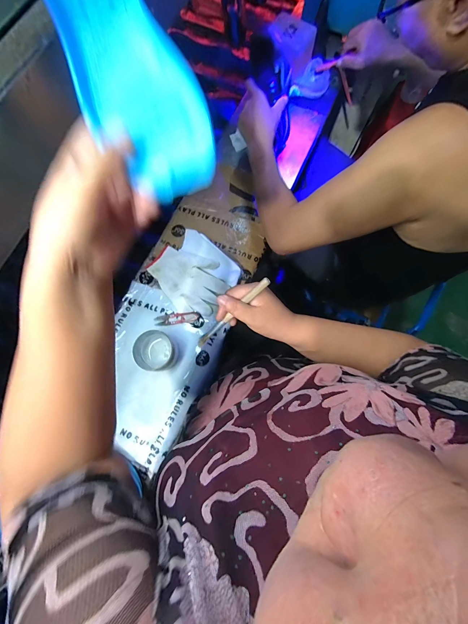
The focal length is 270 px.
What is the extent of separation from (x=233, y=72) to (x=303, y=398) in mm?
1142

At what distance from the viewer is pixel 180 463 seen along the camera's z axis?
26.4 centimetres

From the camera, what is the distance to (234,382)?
438 mm

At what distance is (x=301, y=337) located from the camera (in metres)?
0.391

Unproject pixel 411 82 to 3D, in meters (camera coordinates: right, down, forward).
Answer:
(0.610, -0.789, 0.921)

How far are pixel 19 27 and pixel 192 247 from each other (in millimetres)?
411

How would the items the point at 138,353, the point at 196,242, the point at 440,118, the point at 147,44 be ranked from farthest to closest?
the point at 196,242 > the point at 138,353 > the point at 440,118 > the point at 147,44

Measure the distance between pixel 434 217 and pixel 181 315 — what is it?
0.494 metres

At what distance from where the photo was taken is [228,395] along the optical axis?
0.417m

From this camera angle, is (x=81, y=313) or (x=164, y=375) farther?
(x=164, y=375)

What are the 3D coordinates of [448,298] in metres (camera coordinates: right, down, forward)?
(1.356, -0.088, 1.692)

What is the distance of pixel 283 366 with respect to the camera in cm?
45.3

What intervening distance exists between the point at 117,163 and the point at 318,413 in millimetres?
283

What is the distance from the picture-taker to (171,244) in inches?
25.86

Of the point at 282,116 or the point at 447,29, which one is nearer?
the point at 447,29

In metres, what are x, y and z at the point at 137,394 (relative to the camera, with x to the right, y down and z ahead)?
(-0.210, 0.179, 0.580)

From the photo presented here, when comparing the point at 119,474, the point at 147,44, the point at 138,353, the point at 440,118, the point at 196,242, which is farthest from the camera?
the point at 196,242

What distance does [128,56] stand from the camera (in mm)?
212

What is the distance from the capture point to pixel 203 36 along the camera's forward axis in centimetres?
93.2

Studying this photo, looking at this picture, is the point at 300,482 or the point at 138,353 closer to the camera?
the point at 300,482

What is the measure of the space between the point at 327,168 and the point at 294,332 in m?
0.718

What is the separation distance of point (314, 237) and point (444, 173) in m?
0.195

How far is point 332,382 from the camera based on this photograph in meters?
0.297
